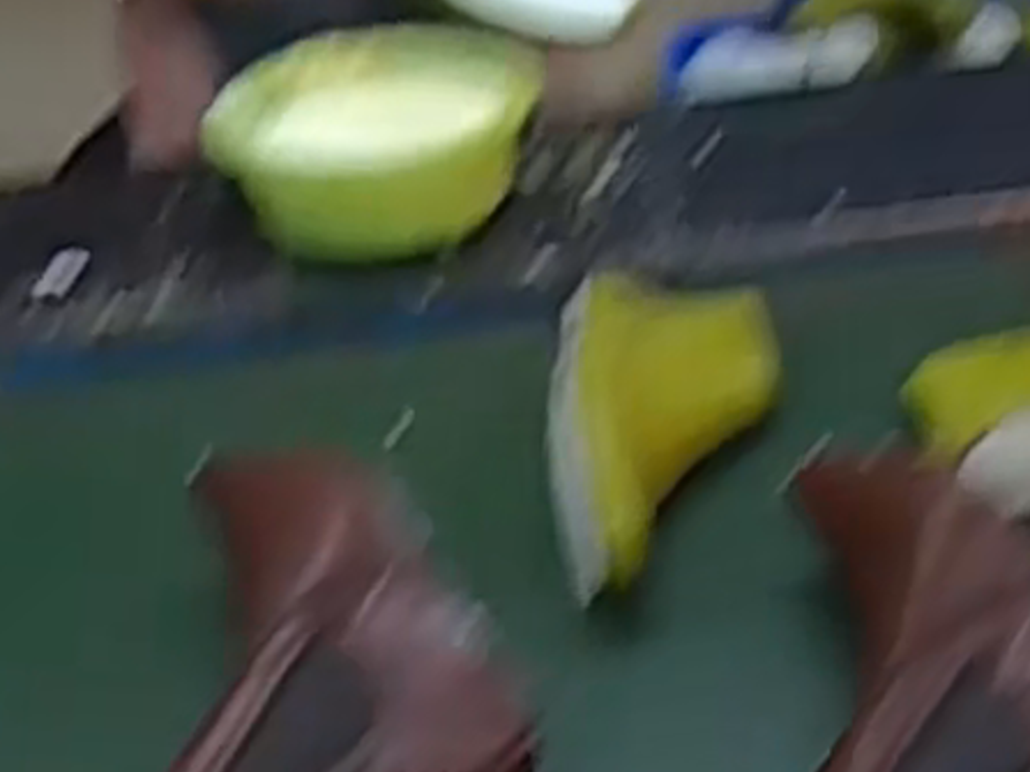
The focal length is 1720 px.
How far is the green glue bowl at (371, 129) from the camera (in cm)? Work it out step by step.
Endpoints: (199, 124), (528, 124)
True size ~ 20.8 cm
Apparent size = 528 - 199 = 329 px
Distance = focal length * true size / apparent size = 1720 * 20.8 / 329 = 108.7 cm
